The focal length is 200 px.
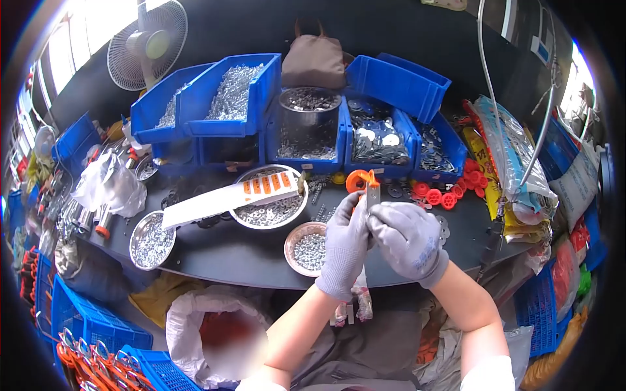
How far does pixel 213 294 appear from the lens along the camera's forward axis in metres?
0.496

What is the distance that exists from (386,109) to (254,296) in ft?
2.784

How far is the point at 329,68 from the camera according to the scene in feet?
1.858

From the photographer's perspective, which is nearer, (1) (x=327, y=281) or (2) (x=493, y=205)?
(1) (x=327, y=281)

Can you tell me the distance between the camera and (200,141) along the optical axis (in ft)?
1.596

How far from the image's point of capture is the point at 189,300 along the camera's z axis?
446 millimetres

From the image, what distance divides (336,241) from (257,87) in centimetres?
35.0

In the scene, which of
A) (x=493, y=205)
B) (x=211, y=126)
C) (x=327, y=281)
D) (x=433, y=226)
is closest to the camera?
(x=433, y=226)

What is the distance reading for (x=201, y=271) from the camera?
0.401 metres

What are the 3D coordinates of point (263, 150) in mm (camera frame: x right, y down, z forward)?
(-116, -117, 497)

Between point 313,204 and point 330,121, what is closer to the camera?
point 313,204

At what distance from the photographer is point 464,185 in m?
0.534

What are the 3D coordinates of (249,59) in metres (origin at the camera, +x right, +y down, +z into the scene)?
(-0.199, -0.455, 0.536)

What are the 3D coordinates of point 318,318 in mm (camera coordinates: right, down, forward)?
(13, 175, 244)

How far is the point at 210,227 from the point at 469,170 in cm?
89.2

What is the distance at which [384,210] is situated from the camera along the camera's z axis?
0.739 feet

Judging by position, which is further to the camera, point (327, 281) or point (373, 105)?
point (373, 105)

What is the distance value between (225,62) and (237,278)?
0.638m

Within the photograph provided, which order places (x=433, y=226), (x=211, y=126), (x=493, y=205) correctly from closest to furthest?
1. (x=433, y=226)
2. (x=211, y=126)
3. (x=493, y=205)

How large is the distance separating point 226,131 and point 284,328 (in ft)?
1.343

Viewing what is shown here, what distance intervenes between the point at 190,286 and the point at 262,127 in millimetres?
798

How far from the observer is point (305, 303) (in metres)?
0.247

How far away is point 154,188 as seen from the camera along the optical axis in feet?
1.757
